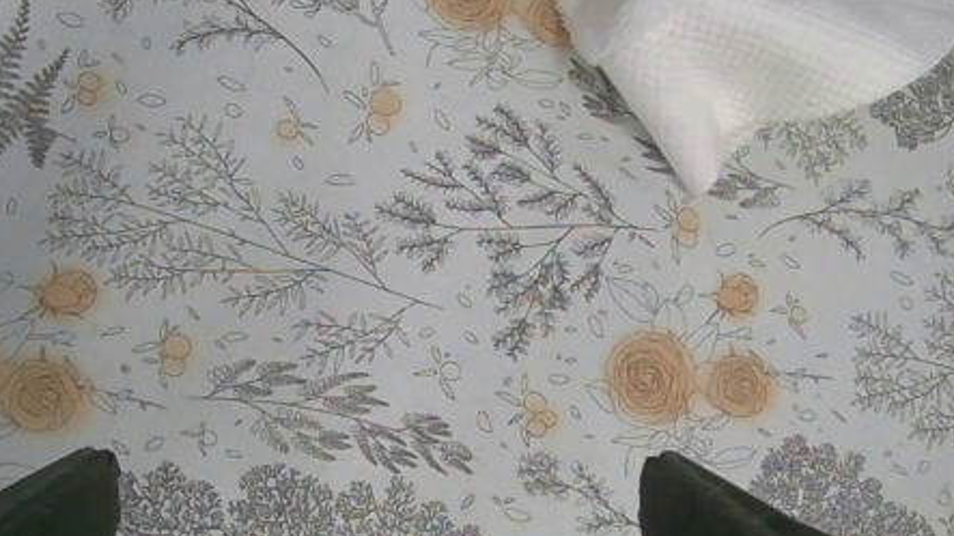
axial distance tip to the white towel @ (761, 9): 241 mm
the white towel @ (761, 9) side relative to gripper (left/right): right
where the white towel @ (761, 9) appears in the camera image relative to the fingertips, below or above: above
